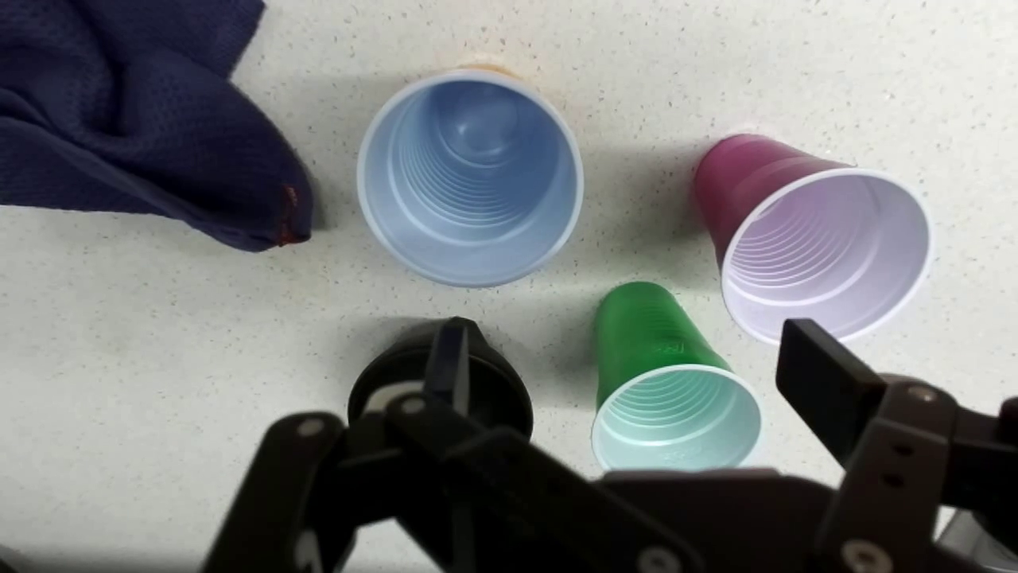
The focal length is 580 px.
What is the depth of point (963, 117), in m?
0.348
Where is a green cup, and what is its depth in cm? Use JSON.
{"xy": [680, 416], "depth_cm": 34.1}
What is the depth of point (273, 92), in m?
0.349
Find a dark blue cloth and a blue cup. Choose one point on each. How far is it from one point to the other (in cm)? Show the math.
Dark blue cloth: pixel (136, 136), depth ≈ 31.2 cm
Blue cup: pixel (468, 161), depth ≈ 34.4 cm
Difference across the image ≈ 17.5 cm
Depth difference = 34.4 - 31.2 = 3.2 cm
Straight-line distance = sqrt(difference across the image^2 + depth difference^2) = sqrt(17.5^2 + 3.2^2) = 17.8 cm
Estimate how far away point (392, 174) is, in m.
0.259
